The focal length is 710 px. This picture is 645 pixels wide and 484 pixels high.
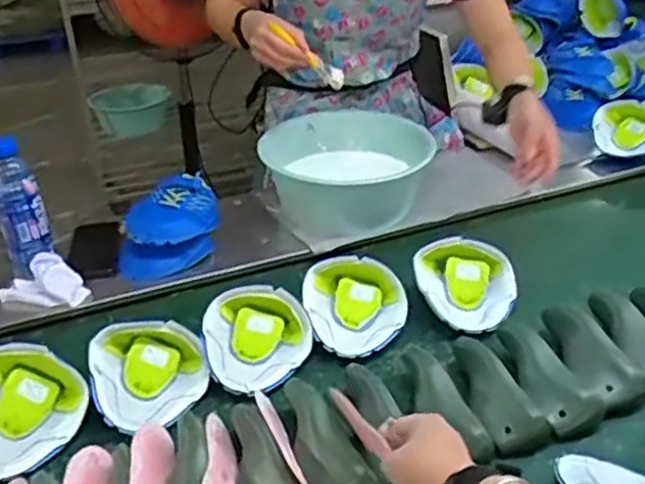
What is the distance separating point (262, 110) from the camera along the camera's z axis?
1.534 meters

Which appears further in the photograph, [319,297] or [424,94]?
[424,94]

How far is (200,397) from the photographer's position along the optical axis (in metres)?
0.905

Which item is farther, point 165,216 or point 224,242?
point 224,242

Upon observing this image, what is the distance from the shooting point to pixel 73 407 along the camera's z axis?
0.904m

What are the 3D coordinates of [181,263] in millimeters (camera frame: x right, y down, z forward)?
(-230, 36, 1151)

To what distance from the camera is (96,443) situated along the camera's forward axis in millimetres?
843

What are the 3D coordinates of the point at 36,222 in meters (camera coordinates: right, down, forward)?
(-0.466, -0.032, 1.148)

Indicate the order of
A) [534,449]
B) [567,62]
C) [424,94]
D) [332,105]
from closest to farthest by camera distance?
[534,449] → [332,105] → [424,94] → [567,62]

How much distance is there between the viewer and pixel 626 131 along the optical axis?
1.547 meters

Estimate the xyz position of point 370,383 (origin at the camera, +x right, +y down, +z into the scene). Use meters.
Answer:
(0.059, 0.171, 0.855)

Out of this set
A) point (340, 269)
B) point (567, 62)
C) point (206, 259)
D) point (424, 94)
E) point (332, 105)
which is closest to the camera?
point (340, 269)

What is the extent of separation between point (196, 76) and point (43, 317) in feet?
4.989

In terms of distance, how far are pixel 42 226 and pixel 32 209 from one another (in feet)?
0.107

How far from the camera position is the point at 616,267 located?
1.294 meters

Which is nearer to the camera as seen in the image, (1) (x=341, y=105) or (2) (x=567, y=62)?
(1) (x=341, y=105)

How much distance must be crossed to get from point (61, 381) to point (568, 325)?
0.680 metres

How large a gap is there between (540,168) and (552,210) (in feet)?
0.862

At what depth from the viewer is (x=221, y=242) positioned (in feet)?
4.143

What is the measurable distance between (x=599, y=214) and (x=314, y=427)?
83.2 cm

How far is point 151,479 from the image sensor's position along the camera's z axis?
2.474 ft

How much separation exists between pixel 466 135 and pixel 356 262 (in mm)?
667

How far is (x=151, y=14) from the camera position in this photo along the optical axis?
2132mm
